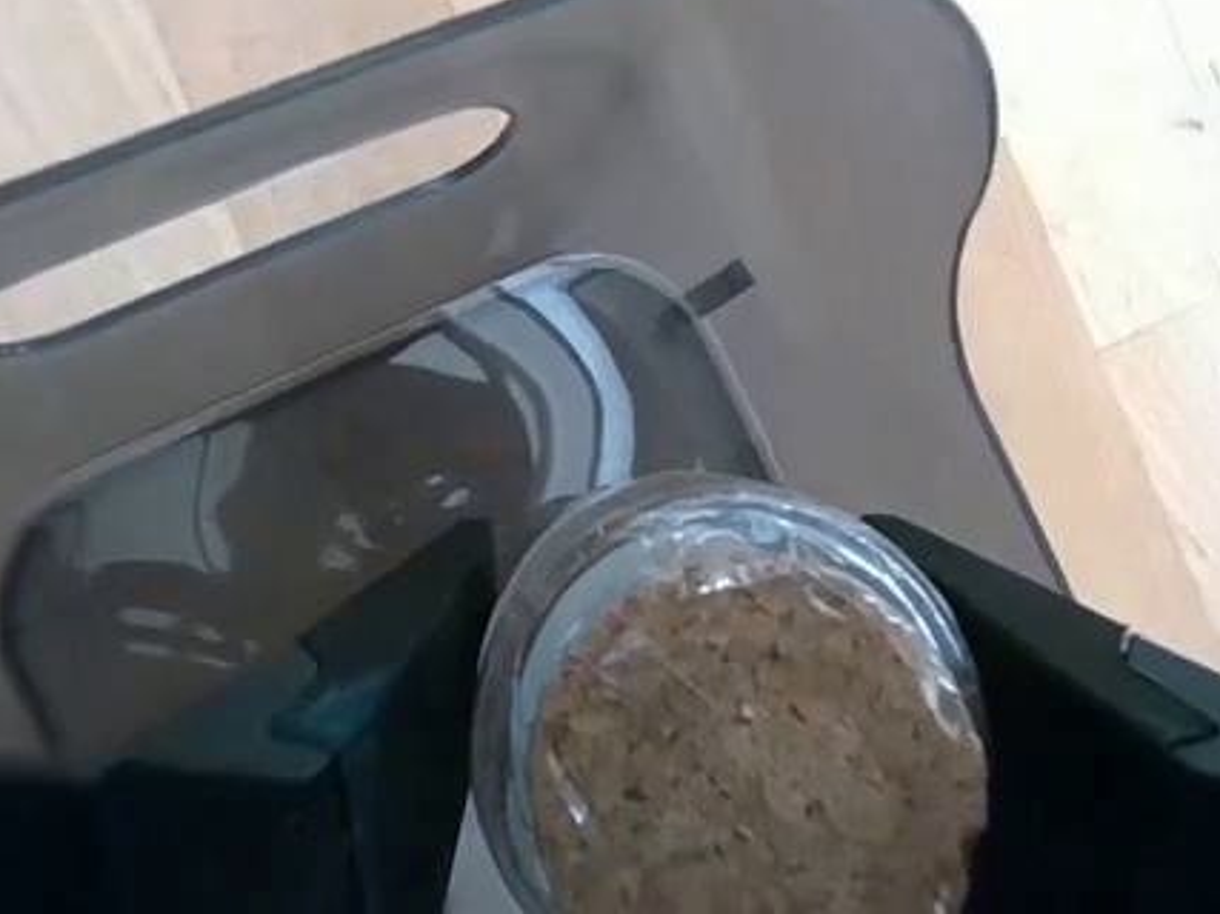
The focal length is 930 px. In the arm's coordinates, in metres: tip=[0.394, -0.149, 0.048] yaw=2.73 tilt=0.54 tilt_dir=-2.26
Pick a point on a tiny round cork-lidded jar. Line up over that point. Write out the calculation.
Tiny round cork-lidded jar: pixel (727, 746)
Spot straight below the gripper: (677, 560)
Error right in the image ~ -0.006 m (as if seen from straight overhead; perspective puts the point's pixel right of the landing spot)
Error up in the image ~ -0.013 m
Image right, in the arm's axes = (cos(yaw), sin(yaw)) = (cos(2.73), sin(2.73)) = (-0.916, 0.400)
Image up, in the arm's axes = (-sin(yaw), cos(yaw)) = (-0.400, -0.916)
Move = error right * image right + error up * image up = -0.006 * (-0.916, 0.400) + (-0.013) * (-0.400, -0.916) = (0.011, 0.010) m
New position = tip + move = (0.394, -0.149) + (0.011, 0.010) = (0.405, -0.139) m
Distance to move = sqrt(0.011**2 + 0.010**2) = 0.015 m
Lined up to begin with (within 0.02 m)? 0.015 < 0.02, so yes
